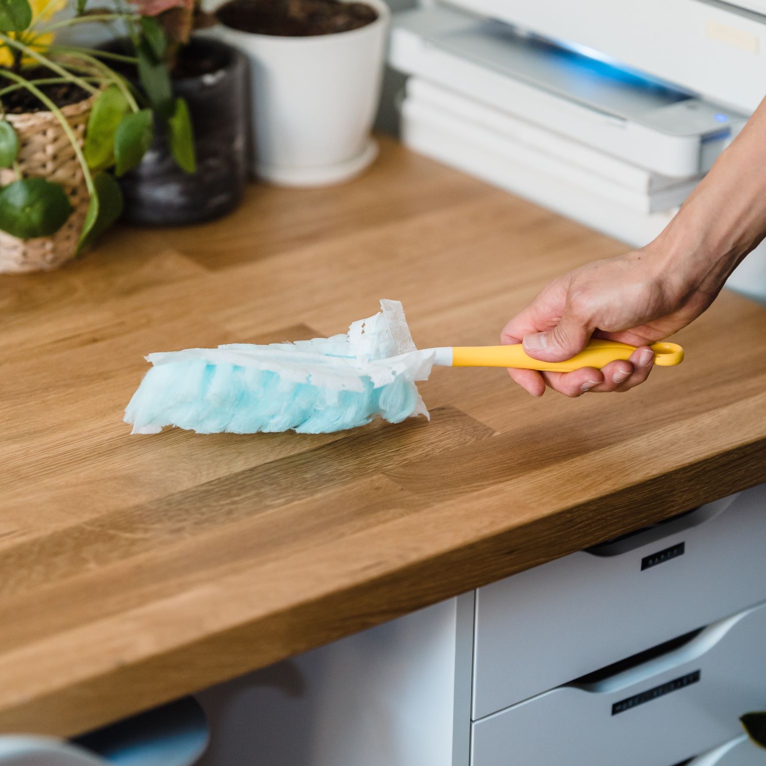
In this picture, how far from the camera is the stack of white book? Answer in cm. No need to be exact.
122 centimeters.

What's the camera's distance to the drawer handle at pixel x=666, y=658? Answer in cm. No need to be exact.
100 centimeters.

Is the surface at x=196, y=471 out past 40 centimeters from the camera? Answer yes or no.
Yes.

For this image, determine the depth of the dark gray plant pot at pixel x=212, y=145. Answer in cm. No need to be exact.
117 centimeters.

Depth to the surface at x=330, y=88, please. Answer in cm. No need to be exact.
122 centimeters.

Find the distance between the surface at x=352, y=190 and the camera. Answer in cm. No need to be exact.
126 centimeters.

